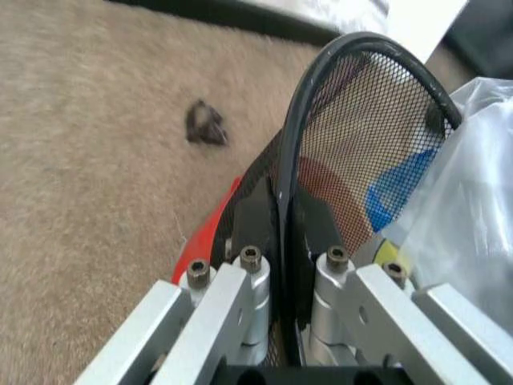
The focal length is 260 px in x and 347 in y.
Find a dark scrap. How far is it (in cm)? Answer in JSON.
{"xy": [203, 120], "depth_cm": 41.3}
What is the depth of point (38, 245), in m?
0.290
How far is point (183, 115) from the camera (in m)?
0.399
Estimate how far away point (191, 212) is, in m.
0.383
